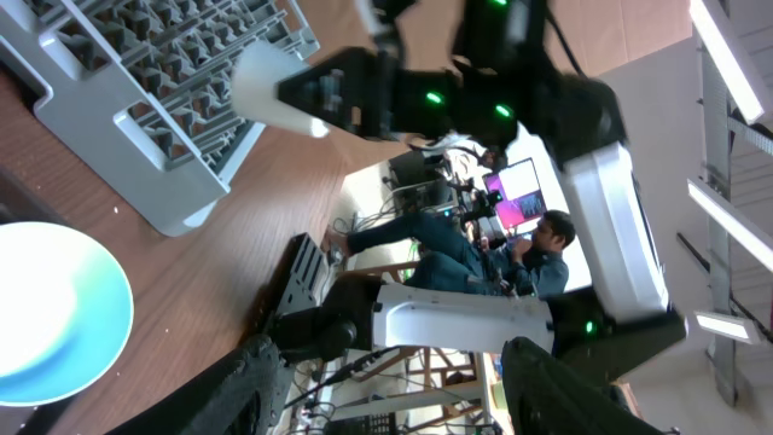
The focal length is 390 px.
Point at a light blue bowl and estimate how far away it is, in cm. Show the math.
Position in the image: (57, 265)
Endpoints: (66, 227), (66, 396)
Span in the image = 396 - 227 = 169 px
Physical span ≈ 11.7 cm
Distance = focal length · physical span / span in the image = 390 · 11.7 / 169 = 27.0 cm
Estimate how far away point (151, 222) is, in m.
0.41
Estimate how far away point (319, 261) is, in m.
0.66
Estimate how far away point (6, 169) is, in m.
0.30
